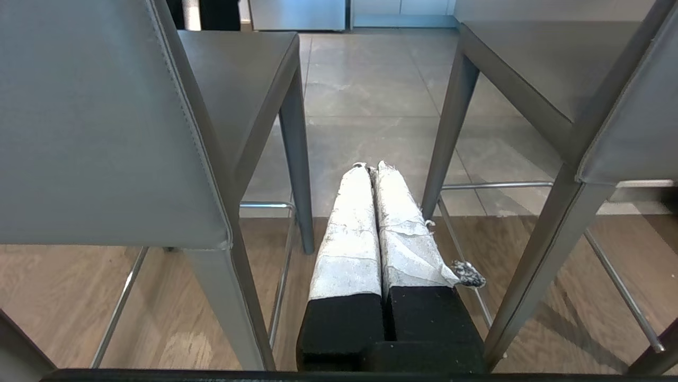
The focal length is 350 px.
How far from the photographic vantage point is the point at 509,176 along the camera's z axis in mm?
1178

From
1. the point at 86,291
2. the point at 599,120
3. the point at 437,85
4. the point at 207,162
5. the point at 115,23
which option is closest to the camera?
the point at 115,23

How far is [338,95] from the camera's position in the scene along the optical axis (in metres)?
1.59

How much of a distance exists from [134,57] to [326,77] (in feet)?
5.38

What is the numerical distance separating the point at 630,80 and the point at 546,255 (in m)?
0.22

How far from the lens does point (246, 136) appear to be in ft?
1.01

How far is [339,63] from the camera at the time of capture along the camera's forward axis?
1.85 m

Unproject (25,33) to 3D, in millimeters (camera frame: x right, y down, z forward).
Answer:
(-143, -73, 153)

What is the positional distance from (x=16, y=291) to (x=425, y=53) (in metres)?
2.00

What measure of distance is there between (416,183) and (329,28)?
1.51 metres

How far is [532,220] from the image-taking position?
1014 mm

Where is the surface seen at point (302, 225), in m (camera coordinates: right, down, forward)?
(-0.093, 0.069, 0.824)

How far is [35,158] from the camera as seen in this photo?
20.3cm

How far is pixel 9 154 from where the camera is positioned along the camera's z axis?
7.92 inches

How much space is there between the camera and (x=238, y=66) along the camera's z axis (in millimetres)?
422

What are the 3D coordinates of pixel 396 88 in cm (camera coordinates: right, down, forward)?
(26.4, -51.7, 164.0)

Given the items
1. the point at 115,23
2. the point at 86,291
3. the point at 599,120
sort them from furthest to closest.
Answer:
the point at 86,291, the point at 599,120, the point at 115,23

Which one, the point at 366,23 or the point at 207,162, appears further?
the point at 366,23

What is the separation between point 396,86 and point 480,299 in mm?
1144

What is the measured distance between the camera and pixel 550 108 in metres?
0.38

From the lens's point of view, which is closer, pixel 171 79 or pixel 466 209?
pixel 171 79

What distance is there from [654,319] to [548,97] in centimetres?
75.0
